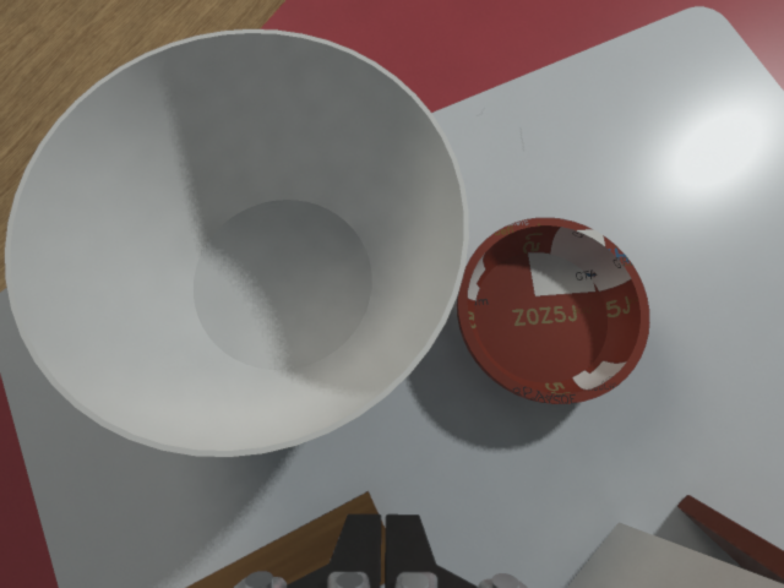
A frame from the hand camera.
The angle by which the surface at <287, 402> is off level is 61°.
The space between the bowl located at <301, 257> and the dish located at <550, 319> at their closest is 18 mm.
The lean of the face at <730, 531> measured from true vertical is 0°.
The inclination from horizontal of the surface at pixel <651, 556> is 90°.
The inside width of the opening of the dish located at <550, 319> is 63 mm.
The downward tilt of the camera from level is 74°.
